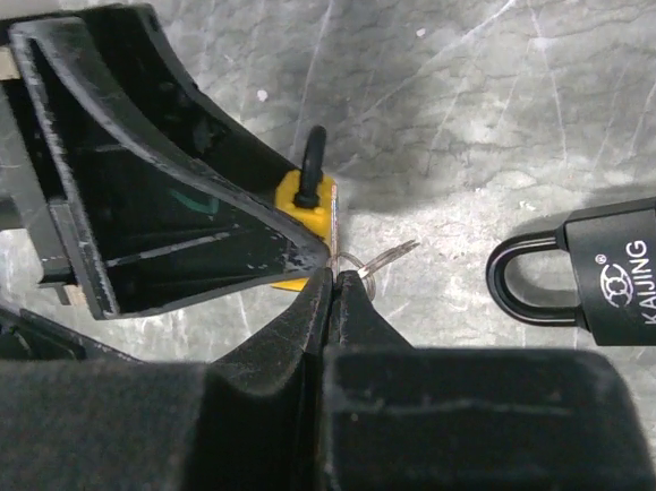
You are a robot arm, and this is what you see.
Estimate how far the black padlock at (647, 250) sits to the left or right of the gripper tips. Answer in a sentence.

Taken left-right from the claw, the black padlock at (647, 250) is located 4.1 inches to the right.

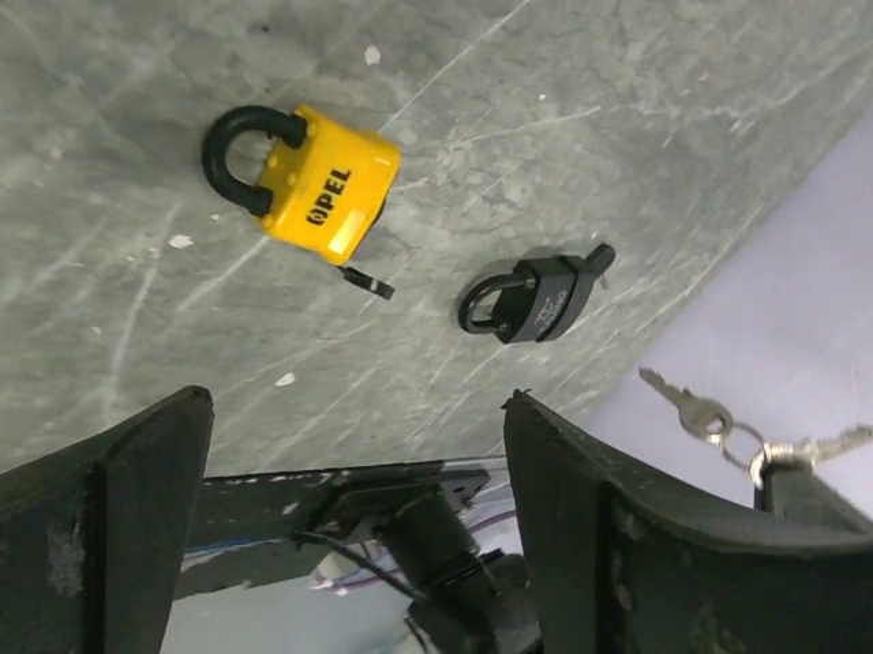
Estimate how far the black KAIJING padlock at (544, 289) sits to the left or right of the gripper tips. Answer in a sentence.

Taken left-right from the claw, the black KAIJING padlock at (544, 289) is located 3.9 inches to the right.

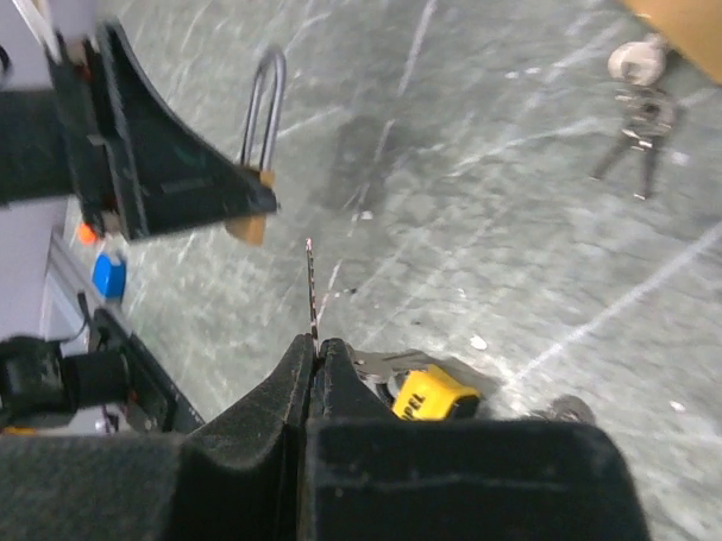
Estimate how far the yellow OPEL padlock at (246, 228) sits to the left or right of the gripper tips. Answer in a sentence.

Taken left-right from the claw, the yellow OPEL padlock at (246, 228) is located 2.0 inches to the left.

